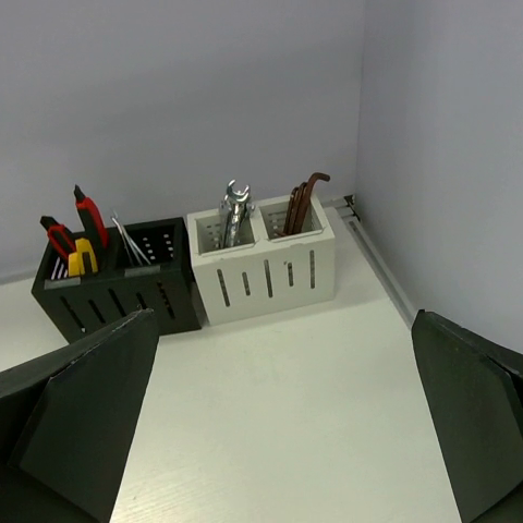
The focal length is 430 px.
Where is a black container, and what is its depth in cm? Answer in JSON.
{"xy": [81, 304], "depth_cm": 54.3}
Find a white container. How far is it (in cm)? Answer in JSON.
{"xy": [267, 275], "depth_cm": 58.5}
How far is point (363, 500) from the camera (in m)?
0.449
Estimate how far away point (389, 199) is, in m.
0.692
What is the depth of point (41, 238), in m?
0.725
